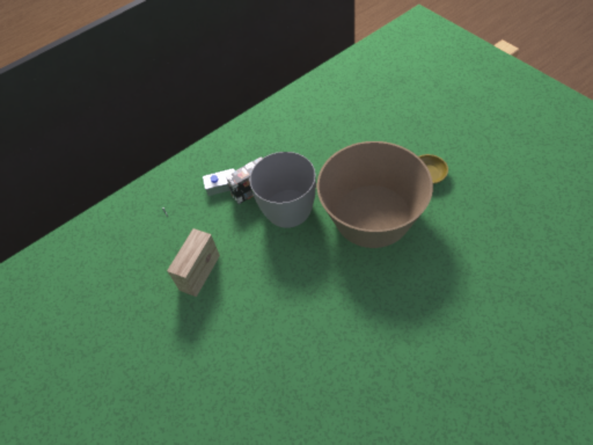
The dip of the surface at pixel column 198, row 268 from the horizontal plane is 89 deg.
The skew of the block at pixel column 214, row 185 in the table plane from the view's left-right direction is 14 deg.
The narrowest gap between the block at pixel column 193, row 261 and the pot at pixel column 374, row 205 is 22.7 cm.
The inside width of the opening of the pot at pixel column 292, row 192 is 13.2 cm.
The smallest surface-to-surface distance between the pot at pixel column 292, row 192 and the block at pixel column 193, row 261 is 11.7 cm.
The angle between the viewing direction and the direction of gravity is 34 deg.
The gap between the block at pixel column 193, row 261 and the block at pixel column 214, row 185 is 14.4 cm.
